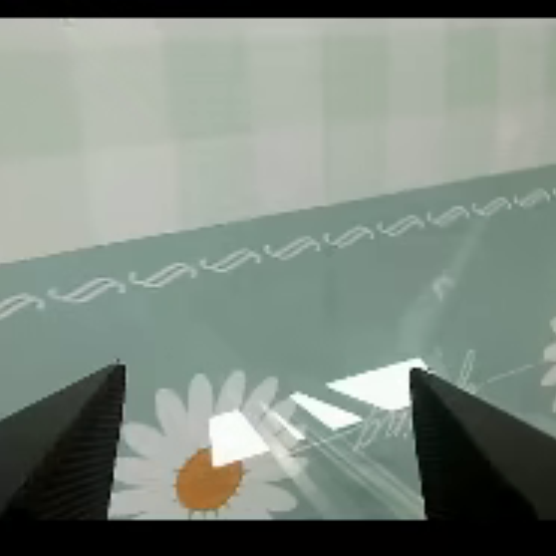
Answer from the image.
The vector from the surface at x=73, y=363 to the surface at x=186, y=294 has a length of 5.9 centimeters.
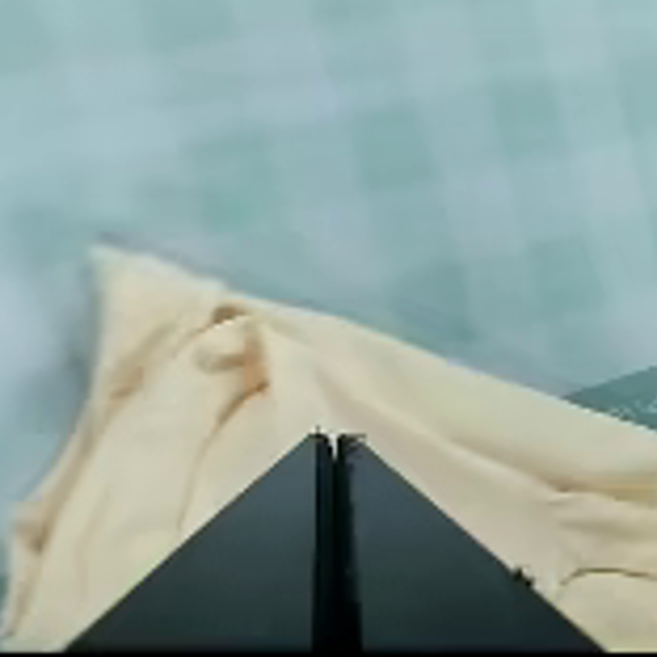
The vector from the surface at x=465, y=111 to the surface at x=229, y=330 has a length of 15.6 centimeters.
